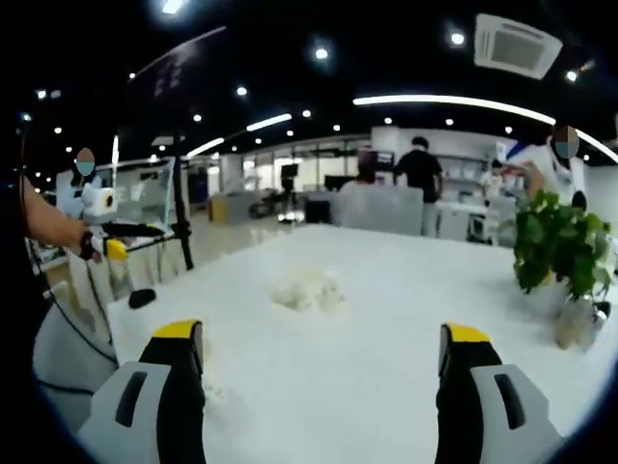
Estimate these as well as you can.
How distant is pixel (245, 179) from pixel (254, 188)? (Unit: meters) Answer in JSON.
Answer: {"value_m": 0.37}
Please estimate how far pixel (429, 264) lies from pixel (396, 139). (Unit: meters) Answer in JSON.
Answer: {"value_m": 4.84}
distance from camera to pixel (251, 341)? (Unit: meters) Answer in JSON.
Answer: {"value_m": 0.33}
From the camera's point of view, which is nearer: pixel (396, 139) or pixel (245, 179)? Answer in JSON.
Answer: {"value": "pixel (396, 139)"}
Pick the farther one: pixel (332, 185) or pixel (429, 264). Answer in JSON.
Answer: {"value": "pixel (332, 185)"}
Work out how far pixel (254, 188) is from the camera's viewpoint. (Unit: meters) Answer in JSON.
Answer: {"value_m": 5.62}
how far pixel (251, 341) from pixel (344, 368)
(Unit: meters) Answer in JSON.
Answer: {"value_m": 0.18}
